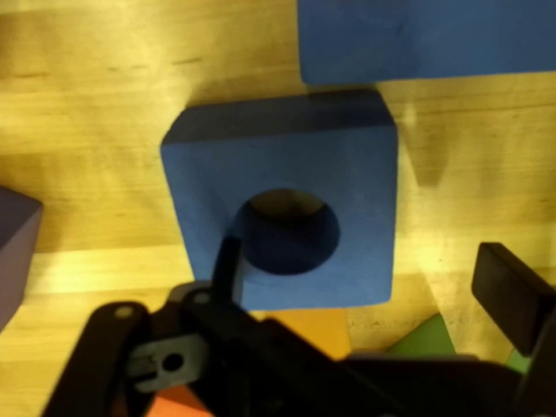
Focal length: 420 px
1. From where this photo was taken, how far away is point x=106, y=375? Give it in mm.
85
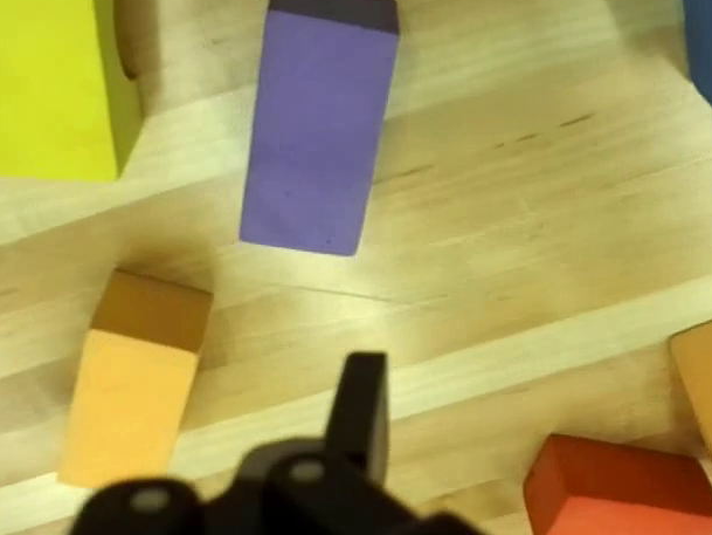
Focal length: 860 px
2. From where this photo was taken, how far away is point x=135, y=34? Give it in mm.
280
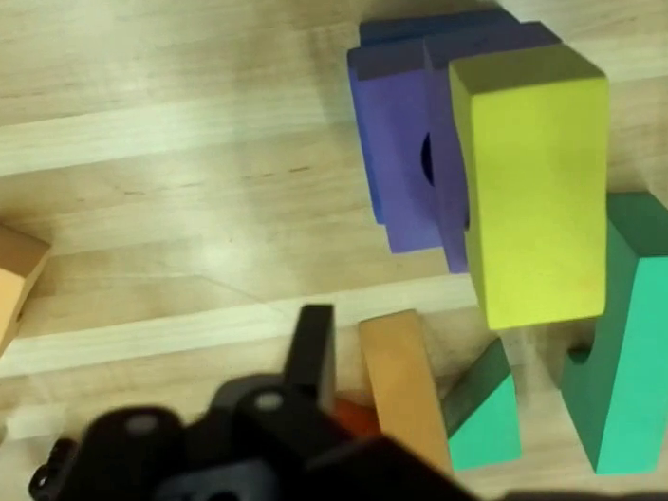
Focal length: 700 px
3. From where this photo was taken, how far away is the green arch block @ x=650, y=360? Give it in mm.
349
